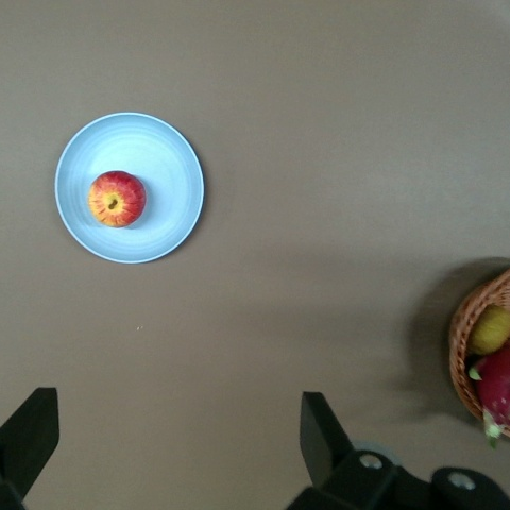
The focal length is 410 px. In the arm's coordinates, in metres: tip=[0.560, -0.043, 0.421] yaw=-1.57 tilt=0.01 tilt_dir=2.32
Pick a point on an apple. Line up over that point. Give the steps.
Apple: at (117, 200)
Spot straight below the gripper: (200, 276)
Gap right in the picture ≈ -0.099 m
Gap up in the picture ≈ 0.105 m
Picture right, in the arm's axes = (cos(yaw), sin(yaw)) = (cos(-1.57), sin(-1.57)) = (0.001, -1.000)
Picture up, in the arm's axes = (-sin(yaw), cos(yaw)) = (1.000, 0.001)
Move = gap right * picture right + gap up * picture up = -0.099 * (0.001, -1.000) + 0.105 * (1.000, 0.001) = (0.105, 0.099) m
Target = tip + move = (0.560, -0.043) + (0.105, 0.099) = (0.665, 0.056) m
Length of the move = sqrt(0.105^2 + 0.099^2) = 0.144 m
Lined up before the move (within 0.02 m)? 0.144 >= 0.02, so no
